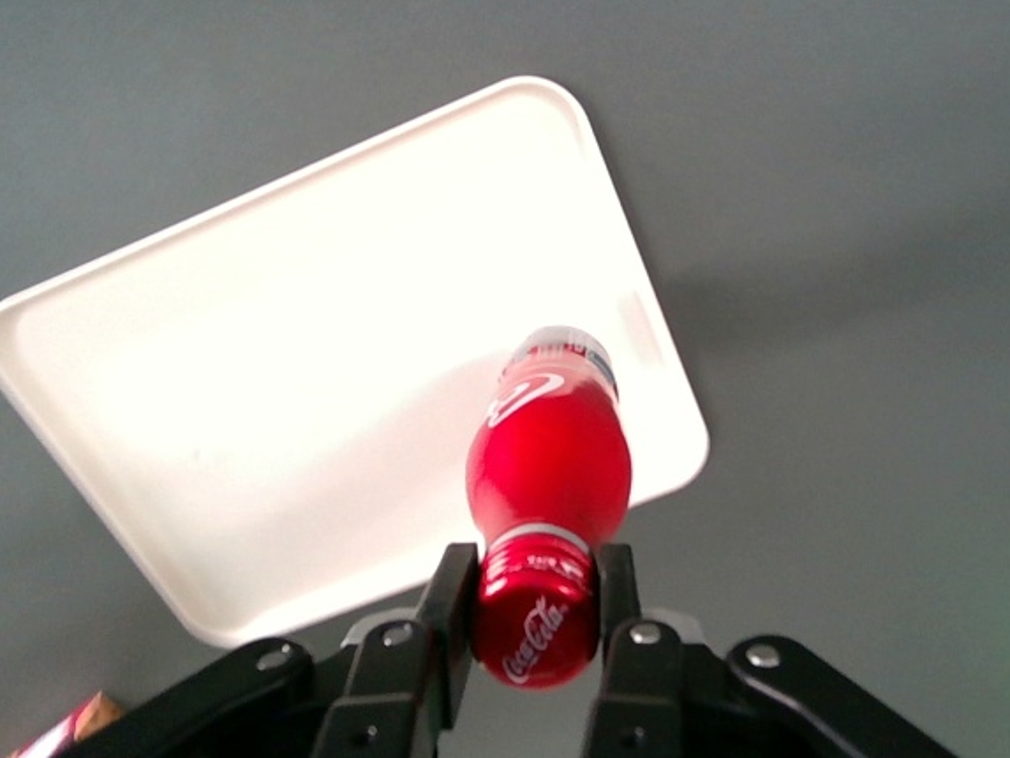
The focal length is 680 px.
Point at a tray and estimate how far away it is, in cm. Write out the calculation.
Pixel: (256, 383)
Edge pixels: (74, 484), (643, 265)
Apparent span = sqrt((643 - 74)^2 + (484 - 265)^2) = 610 px
True span: about 37.6 cm
Depth = focal length * true span / apparent span = 680 * 37.6 / 610 = 41.9 cm
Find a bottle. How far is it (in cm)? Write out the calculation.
Pixel: (550, 457)
Edge pixels: (471, 507), (626, 507)
Apparent span = 626 - 471 = 155 px
True span: about 4.0 cm
Depth = focal length * true span / apparent span = 680 * 4.0 / 155 = 17.5 cm
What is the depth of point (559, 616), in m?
0.128
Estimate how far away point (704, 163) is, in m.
0.375
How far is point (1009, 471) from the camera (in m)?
0.447
